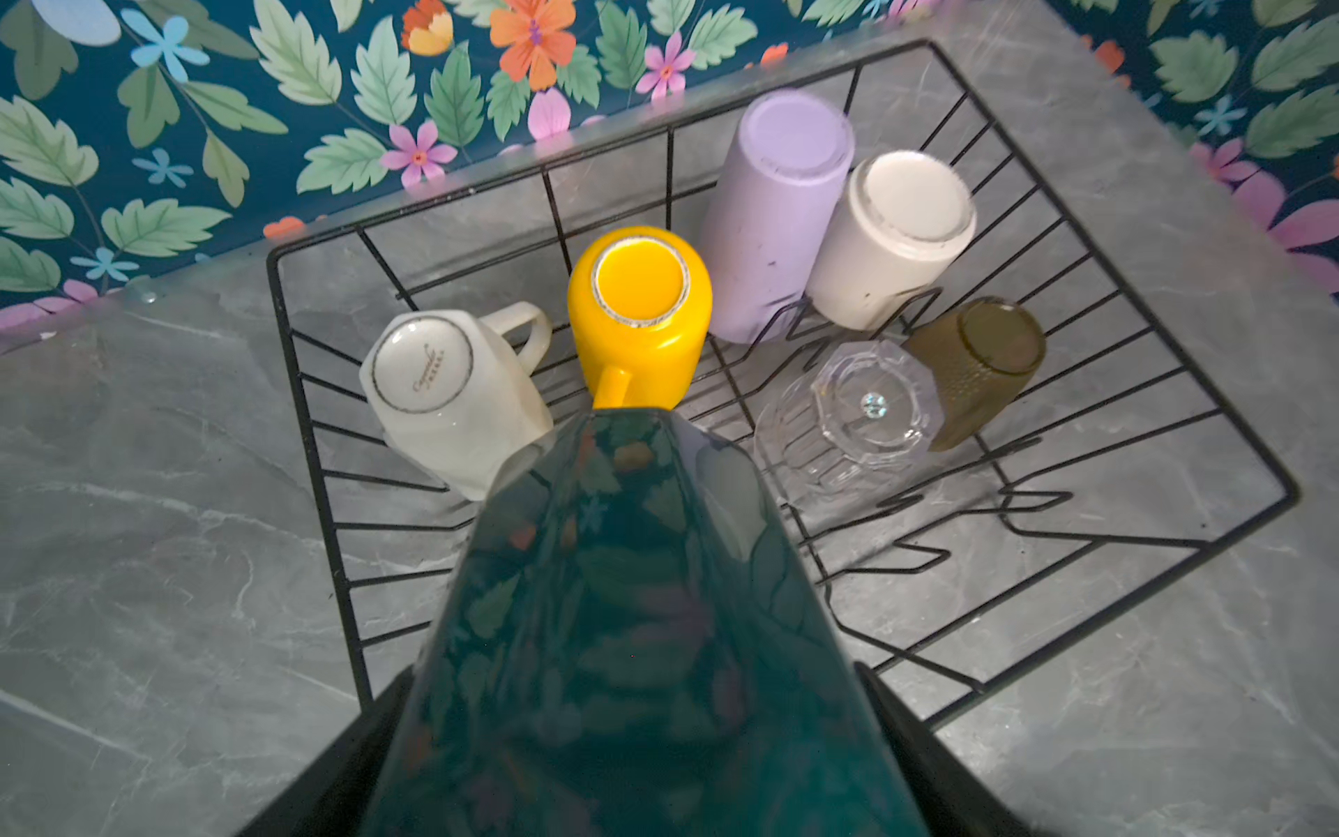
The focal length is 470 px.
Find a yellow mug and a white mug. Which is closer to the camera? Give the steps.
Yellow mug: at (639, 291), depth ≈ 24.5 cm
White mug: at (453, 396), depth ≈ 21.1 cm
Depths: 21.1 < 24.5
Answer: white mug
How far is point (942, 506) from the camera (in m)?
0.343
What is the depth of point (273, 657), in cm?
30.0
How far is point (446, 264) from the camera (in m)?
0.390
